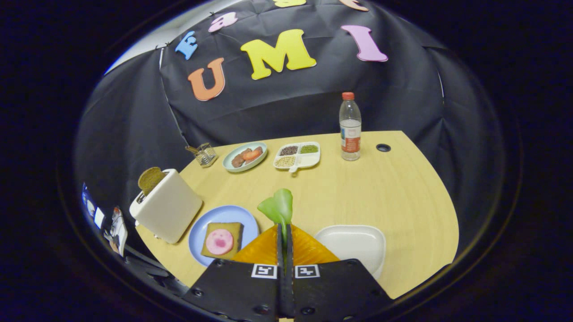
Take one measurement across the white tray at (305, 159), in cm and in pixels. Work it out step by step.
True size ≈ 16.3 cm
Edge pixels: (274, 159), (320, 155)
Size in pixels = √((320 − 274)² + (159 − 155)²) = 46 px
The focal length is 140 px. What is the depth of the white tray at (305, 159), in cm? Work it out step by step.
Depth = focal length × true size ÷ size in pixels = 140 × 16.3 ÷ 46 = 49.6 cm
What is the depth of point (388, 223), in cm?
21.9
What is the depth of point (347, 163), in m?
0.428
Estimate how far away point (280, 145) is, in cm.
63.6
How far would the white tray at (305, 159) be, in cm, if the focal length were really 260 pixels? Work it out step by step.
Depth = focal length × true size ÷ size in pixels = 260 × 16.3 ÷ 46 = 92.1 cm
